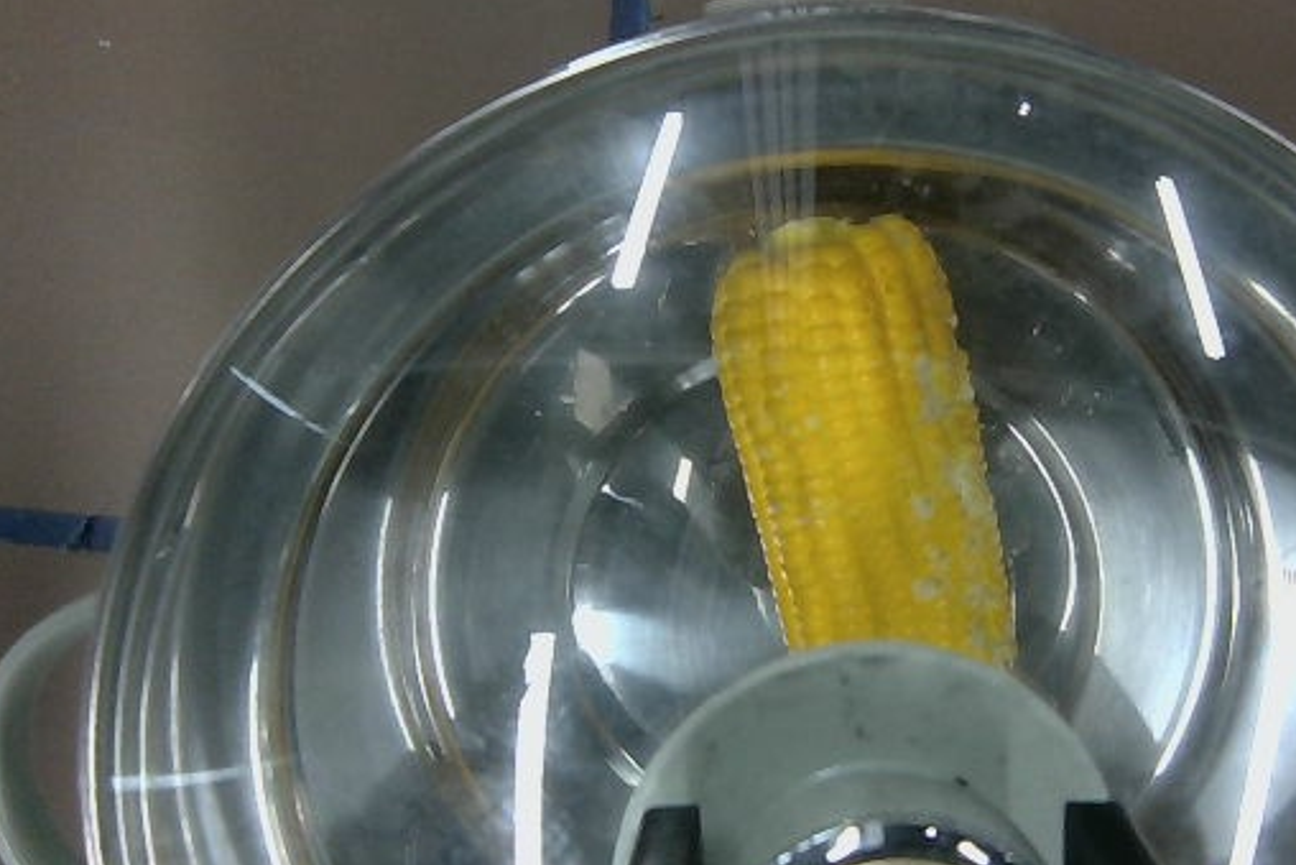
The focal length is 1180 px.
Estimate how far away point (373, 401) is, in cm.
20.4
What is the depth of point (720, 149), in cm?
20.3
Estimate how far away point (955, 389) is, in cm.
23.6
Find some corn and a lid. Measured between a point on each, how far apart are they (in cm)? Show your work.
Corn: pixel (843, 363), depth ≈ 22.5 cm
Lid: pixel (440, 570), depth ≈ 26.2 cm
Difference in the image plane ≈ 9.9 cm
Depth difference = 26.2 - 22.5 = 3.7 cm
Distance = sqrt(difference in the image plane^2 + depth difference^2) = sqrt(9.9^2 + 3.7^2) = 10.6 cm
